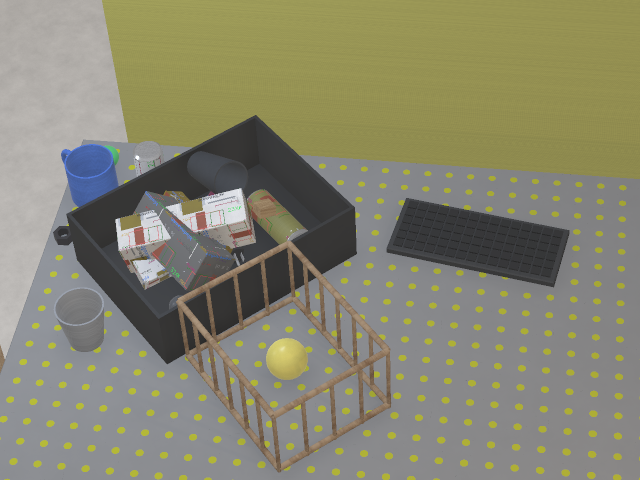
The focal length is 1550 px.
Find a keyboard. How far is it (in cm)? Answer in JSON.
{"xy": [479, 242], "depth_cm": 273.7}
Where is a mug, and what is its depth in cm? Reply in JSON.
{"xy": [89, 172], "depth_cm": 290.1}
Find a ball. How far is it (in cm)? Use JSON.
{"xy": [286, 359], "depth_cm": 252.2}
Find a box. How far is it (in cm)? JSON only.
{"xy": [197, 215], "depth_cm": 263.0}
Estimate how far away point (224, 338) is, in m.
2.629
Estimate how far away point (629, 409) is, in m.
2.500
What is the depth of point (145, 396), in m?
2.560
